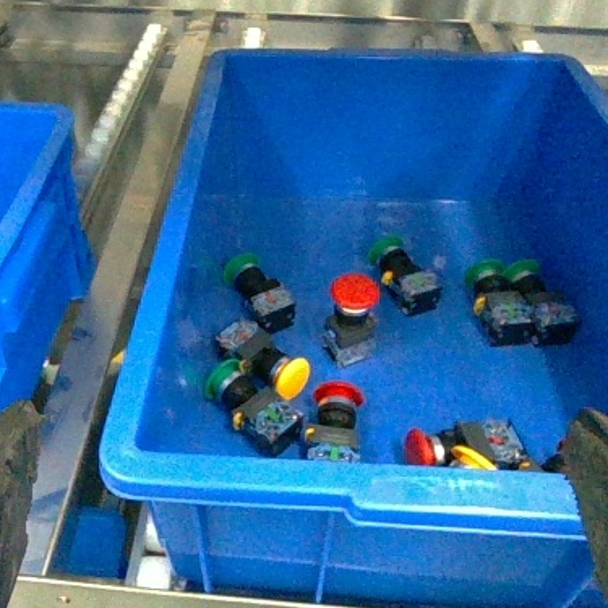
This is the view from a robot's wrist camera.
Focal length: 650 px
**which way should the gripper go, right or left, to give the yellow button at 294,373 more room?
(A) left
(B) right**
(A) left

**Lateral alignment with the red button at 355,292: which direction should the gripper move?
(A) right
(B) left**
(A) right

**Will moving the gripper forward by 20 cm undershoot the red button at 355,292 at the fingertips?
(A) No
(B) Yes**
(B) Yes

